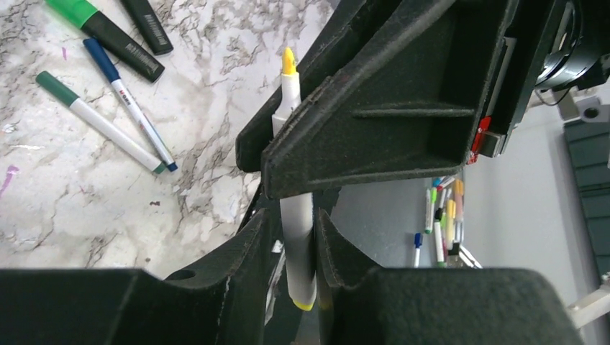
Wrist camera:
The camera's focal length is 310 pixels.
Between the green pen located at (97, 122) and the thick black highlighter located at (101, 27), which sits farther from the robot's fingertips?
thick black highlighter
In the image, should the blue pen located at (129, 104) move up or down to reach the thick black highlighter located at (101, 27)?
up
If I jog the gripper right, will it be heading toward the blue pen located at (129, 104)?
No
